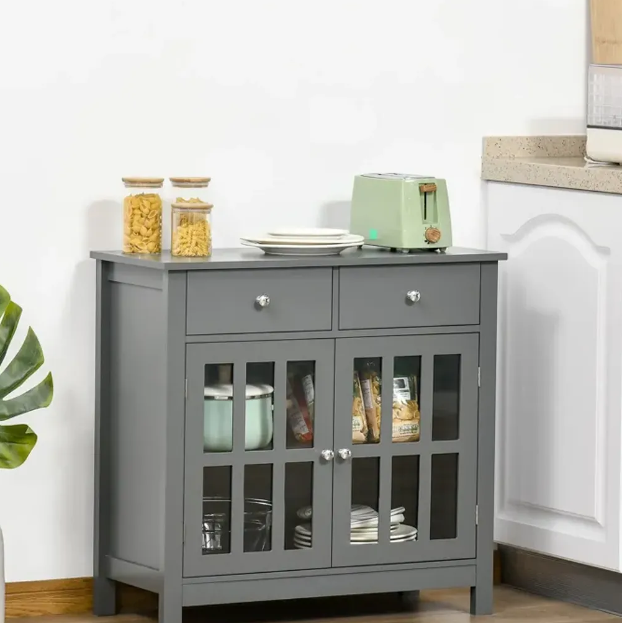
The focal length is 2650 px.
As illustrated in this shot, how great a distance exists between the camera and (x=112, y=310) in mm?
5780

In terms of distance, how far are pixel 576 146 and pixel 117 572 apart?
167 centimetres

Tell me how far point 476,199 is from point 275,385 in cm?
112

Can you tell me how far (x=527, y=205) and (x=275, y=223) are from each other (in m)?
0.60

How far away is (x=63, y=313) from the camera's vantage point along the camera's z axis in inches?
229

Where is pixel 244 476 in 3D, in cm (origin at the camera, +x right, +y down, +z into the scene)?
(-14, 34, 552)

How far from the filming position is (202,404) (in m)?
5.45

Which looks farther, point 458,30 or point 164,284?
point 458,30

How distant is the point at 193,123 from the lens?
235 inches

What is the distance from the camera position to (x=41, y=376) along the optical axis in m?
5.80

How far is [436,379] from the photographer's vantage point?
579 cm

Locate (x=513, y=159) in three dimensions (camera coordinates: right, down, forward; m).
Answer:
(0.49, -0.37, 6.43)

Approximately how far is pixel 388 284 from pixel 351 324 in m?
0.13

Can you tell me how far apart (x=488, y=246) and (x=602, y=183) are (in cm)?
70

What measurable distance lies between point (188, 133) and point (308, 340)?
66 centimetres

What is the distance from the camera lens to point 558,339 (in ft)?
20.0

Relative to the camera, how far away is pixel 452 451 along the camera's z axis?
19.1 ft

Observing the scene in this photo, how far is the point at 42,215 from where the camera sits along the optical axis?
577 cm

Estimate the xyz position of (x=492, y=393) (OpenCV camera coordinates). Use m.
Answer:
(0.40, 0.18, 5.85)
